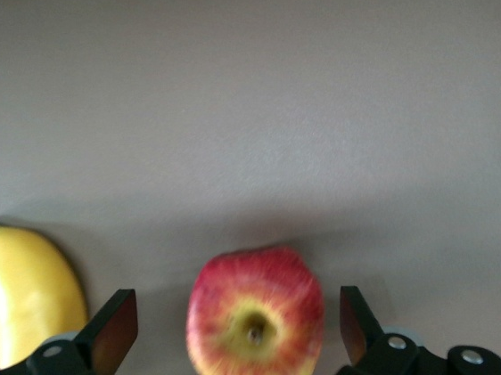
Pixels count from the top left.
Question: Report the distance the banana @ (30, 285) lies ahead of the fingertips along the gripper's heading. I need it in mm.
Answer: 23 millimetres along the approach axis.

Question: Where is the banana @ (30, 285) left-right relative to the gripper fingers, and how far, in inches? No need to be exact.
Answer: 5 inches to the left, more or less.

